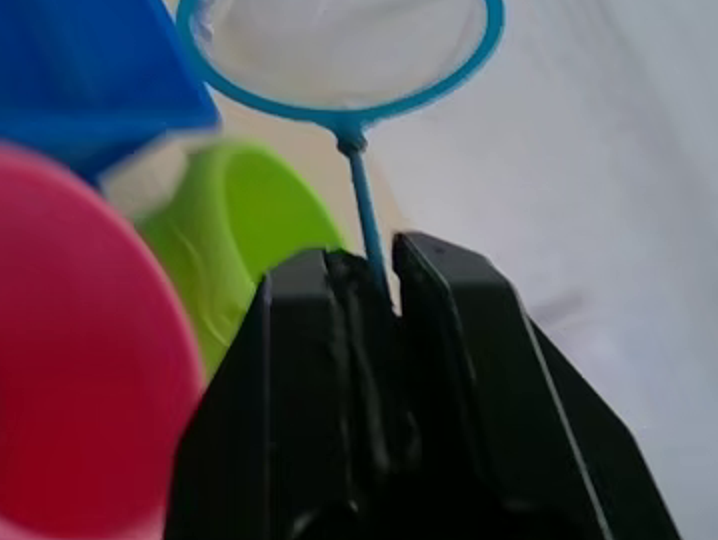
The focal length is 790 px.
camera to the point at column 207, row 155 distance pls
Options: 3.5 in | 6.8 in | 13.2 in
13.2 in

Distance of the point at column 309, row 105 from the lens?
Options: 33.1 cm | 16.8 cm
16.8 cm

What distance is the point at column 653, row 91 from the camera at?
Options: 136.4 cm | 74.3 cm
74.3 cm

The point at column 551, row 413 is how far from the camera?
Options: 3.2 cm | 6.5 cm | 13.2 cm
6.5 cm

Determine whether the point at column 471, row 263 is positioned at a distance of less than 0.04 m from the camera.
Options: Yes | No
No

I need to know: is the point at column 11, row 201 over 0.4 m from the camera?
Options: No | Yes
No

